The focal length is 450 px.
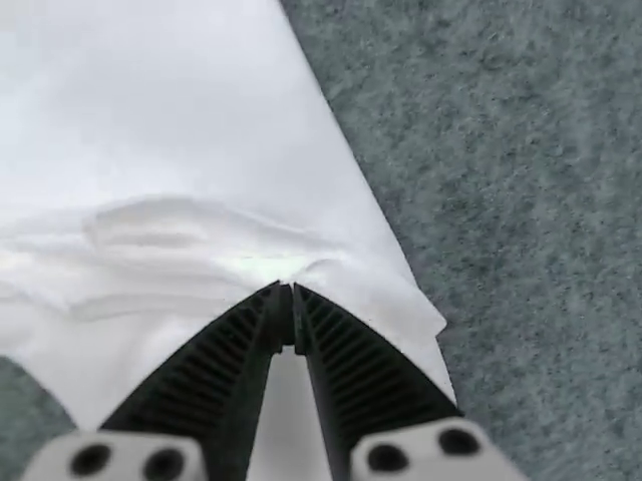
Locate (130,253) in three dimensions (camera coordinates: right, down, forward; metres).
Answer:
(-0.047, 0.005, 0.117)

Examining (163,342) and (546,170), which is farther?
(546,170)

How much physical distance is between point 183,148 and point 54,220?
3.6 centimetres

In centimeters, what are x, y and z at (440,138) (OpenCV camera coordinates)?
(3.8, -2.9, 13.9)

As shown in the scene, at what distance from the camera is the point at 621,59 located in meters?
0.14

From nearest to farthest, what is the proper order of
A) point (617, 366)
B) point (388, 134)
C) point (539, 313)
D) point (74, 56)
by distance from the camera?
point (74, 56) < point (388, 134) < point (539, 313) < point (617, 366)

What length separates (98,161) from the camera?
0.11m

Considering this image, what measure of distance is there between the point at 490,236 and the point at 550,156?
3.2 cm

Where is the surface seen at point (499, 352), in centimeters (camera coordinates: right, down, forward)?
(7.0, 4.5, 17.4)

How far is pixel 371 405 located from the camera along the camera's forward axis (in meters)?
0.09

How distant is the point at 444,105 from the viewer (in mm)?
136

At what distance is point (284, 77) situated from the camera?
0.389ft

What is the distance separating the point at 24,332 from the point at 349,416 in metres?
0.09

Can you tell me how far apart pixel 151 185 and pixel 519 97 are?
0.11m

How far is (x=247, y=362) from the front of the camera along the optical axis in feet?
0.32

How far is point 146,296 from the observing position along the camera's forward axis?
12.2 cm

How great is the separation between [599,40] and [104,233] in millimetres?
155

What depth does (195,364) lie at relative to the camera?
0.10 metres

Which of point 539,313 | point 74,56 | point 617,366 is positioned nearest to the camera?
point 74,56

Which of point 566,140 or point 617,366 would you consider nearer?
point 566,140

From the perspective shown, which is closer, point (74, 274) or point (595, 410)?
point (74, 274)

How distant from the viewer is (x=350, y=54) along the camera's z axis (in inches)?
4.90
